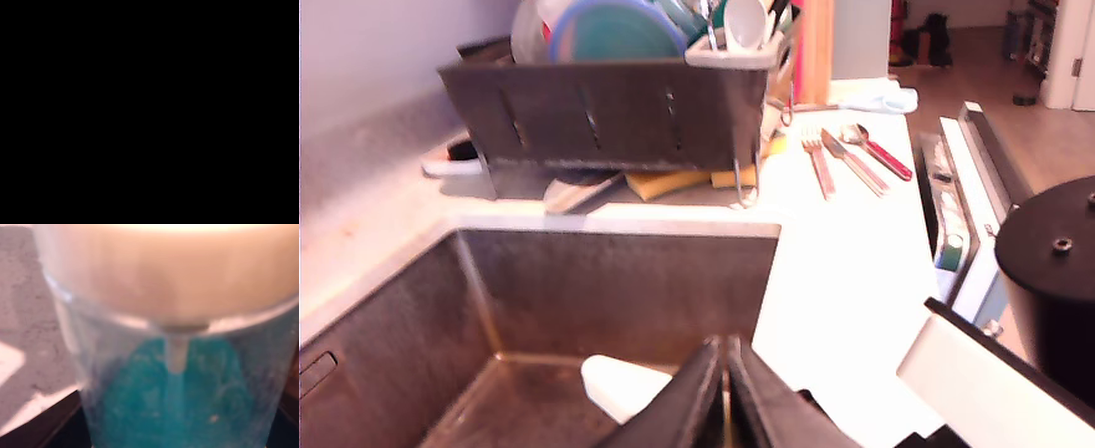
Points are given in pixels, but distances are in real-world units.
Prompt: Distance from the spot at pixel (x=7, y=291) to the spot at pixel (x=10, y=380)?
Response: I get 7.8 cm.

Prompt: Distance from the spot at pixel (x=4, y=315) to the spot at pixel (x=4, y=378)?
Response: I get 5.3 cm.

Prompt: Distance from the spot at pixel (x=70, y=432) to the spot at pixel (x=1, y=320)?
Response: I get 12.9 cm.

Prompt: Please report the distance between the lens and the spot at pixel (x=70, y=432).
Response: About 10.5 cm.

